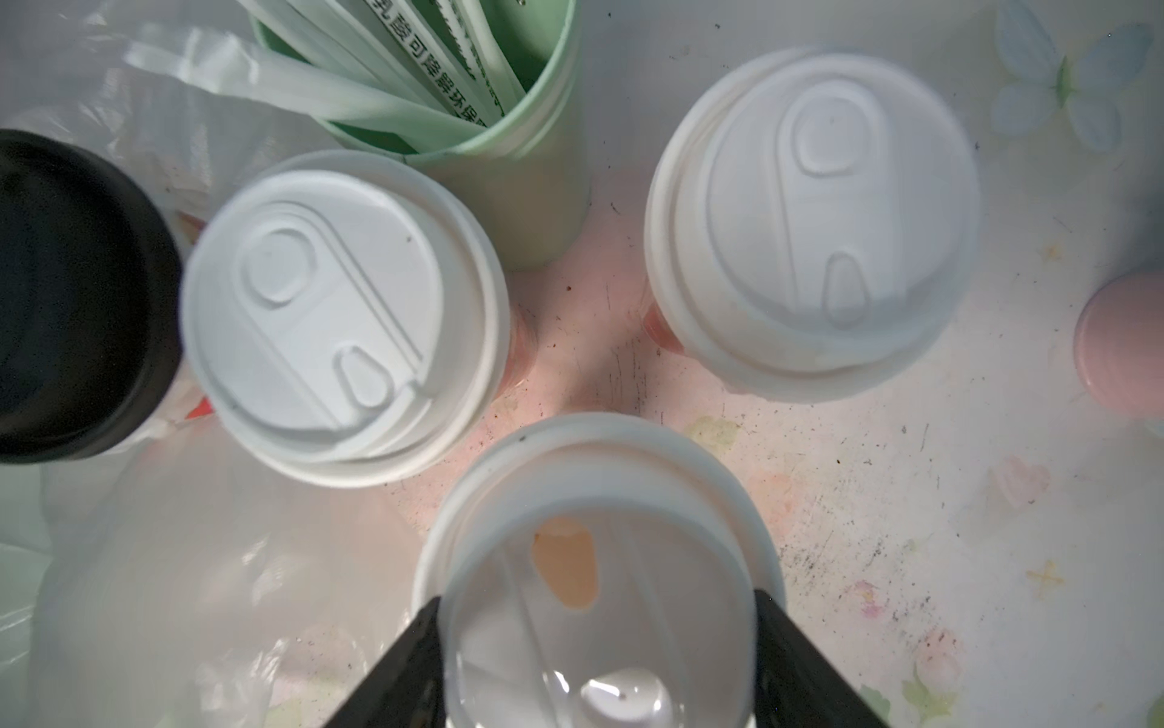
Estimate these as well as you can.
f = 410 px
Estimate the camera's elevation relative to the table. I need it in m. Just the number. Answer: 0.289
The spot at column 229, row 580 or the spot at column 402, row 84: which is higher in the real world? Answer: spot at column 402, row 84
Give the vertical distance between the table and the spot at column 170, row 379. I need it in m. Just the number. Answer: 0.165
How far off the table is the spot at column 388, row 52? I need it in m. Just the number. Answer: 0.129
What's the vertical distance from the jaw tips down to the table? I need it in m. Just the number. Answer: 0.195
